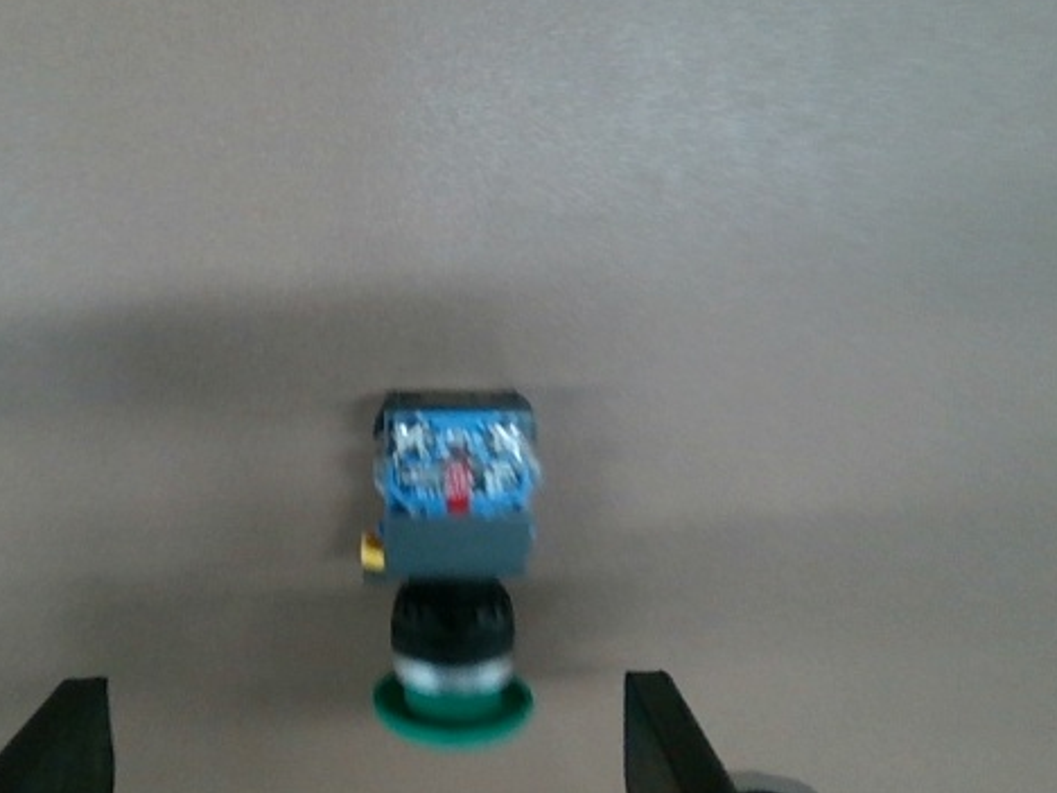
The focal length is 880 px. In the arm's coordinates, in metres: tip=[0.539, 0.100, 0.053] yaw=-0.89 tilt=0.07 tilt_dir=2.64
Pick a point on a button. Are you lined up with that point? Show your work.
Button: pixel (457, 552)
Going straight down, the gripper lands at: (384, 620)
Offset right in the image ≈ 0.016 m
Offset up in the image ≈ 0.018 m
Image right, in the arm's axes = (cos(yaw), sin(yaw)) = (cos(-0.89), sin(-0.89)) = (0.629, -0.777)
Image up, in the arm's axes = (-sin(yaw), cos(yaw)) = (0.777, 0.629)
Move = offset right * image right + offset up * image up = 0.016 * (0.629, -0.777) + 0.018 * (0.777, 0.629) = (0.024, -0.001) m
Goal = tip + move = (0.539, 0.100) + (0.024, -0.001) = (0.563, 0.099) m
Distance to move = sqrt(0.024^2 + (-0.001)^2) = 0.024 m
Lined up (within 0.02 m)? 0.024 >= 0.02, so no
